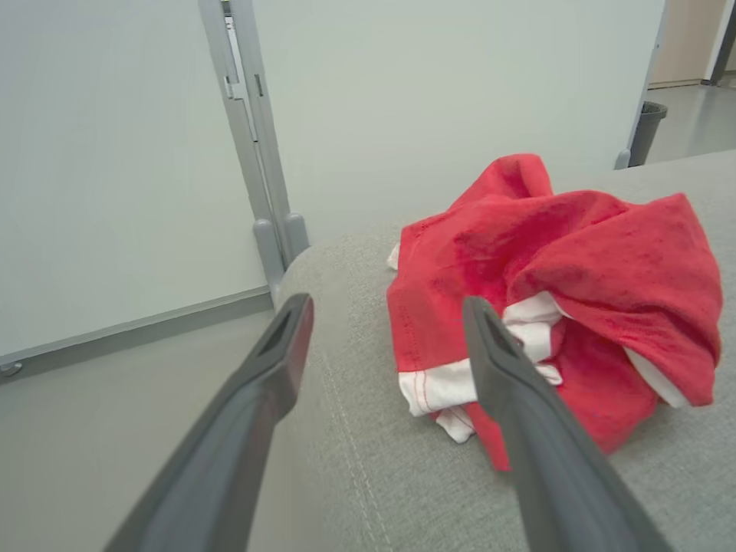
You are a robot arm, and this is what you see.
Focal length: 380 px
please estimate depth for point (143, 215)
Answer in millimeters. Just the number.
692
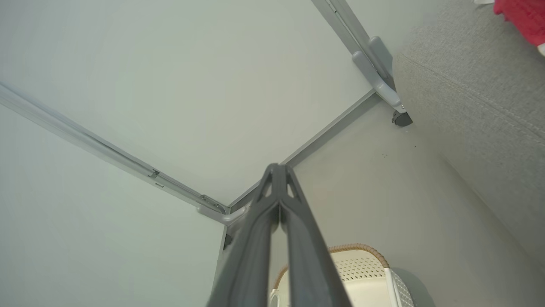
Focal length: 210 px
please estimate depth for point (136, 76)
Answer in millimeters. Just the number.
751
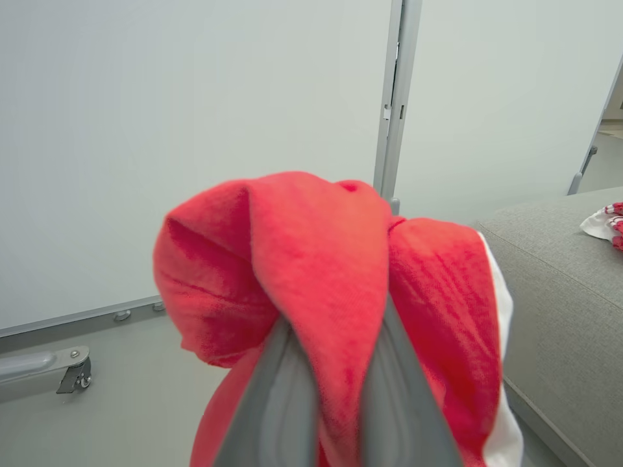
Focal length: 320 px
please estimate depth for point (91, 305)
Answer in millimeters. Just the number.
722
